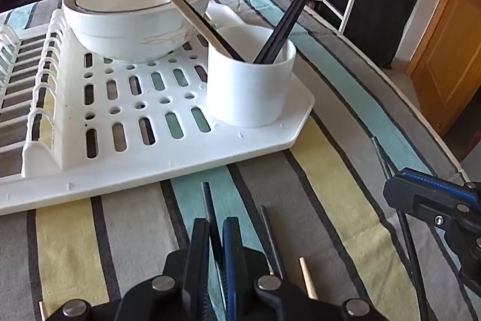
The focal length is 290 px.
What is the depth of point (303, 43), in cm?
36.4
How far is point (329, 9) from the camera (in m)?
1.371
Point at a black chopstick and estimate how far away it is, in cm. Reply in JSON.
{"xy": [269, 53], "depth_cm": 22.1}
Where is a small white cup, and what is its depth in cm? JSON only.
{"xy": [245, 95], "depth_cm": 20.7}
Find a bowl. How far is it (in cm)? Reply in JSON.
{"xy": [115, 12], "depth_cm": 21.4}
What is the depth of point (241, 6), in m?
0.423
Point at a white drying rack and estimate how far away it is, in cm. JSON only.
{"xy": [53, 122], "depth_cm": 20.1}
